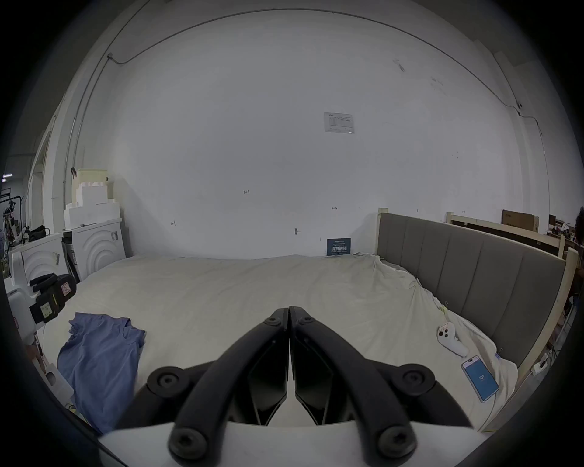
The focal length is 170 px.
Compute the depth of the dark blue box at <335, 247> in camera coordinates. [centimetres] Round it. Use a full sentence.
Looking through the camera, the dark blue box at <335, 247> is about 122 centimeters away.

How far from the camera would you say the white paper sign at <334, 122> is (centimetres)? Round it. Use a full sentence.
From the look of it, the white paper sign at <334, 122> is 105 centimeters from the camera.

